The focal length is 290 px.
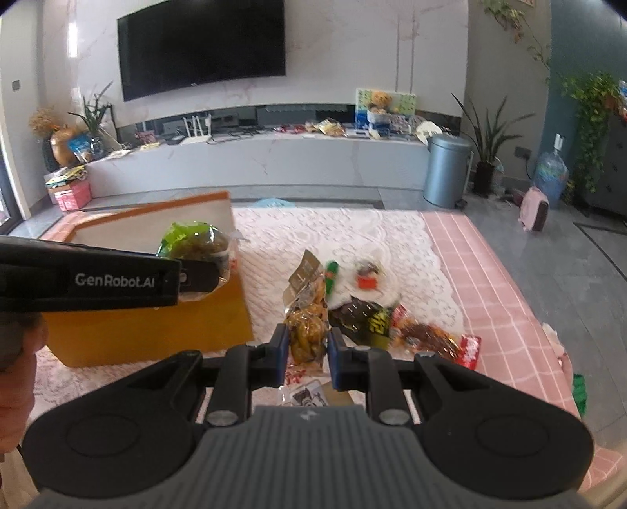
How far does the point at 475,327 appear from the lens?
1.166 feet

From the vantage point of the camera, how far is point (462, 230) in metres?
0.567

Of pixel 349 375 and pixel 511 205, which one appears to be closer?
pixel 349 375

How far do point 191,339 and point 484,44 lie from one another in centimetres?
224.3

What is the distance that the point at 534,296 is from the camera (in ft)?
3.119

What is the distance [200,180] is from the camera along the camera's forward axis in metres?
1.778

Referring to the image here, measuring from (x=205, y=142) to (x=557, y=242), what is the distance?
2.232m

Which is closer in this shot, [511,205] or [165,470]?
[165,470]

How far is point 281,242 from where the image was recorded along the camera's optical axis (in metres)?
0.528

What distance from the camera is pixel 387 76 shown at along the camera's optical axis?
60.27 inches

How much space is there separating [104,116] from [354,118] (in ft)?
6.256

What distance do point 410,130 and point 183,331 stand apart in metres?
1.760

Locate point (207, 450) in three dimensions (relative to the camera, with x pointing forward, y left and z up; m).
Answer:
(0.046, 0.020, -0.036)

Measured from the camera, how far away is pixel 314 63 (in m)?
1.508

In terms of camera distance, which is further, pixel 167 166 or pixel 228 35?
pixel 167 166

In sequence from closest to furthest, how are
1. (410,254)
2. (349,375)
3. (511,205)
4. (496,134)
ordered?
(349,375) → (410,254) → (496,134) → (511,205)

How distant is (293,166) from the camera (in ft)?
5.593

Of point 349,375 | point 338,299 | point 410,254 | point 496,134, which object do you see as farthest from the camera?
point 496,134

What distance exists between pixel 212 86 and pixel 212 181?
0.664 meters

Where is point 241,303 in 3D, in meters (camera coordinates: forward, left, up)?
(0.306, 0.074, -0.042)

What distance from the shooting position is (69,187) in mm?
1567

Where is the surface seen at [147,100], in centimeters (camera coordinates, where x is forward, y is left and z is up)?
(163.6, 117.1, 118.0)

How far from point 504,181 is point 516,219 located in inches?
21.25
